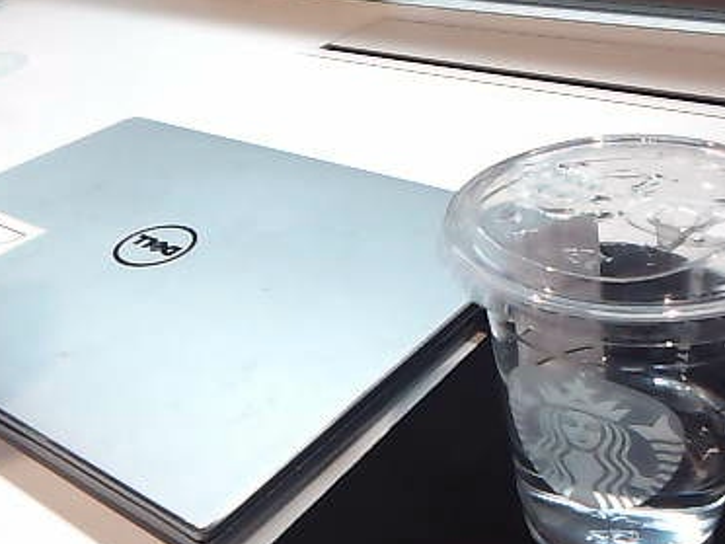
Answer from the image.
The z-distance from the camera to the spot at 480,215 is 0.230 m.
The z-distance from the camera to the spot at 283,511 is 0.294 m.
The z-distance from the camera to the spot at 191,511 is 0.279 m.
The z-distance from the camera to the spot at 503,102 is 0.604 m.
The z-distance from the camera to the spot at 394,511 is 0.281 m.
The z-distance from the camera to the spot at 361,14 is 0.833 m.
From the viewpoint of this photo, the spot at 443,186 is 0.503 m away.
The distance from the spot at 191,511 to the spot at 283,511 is 0.032 m.
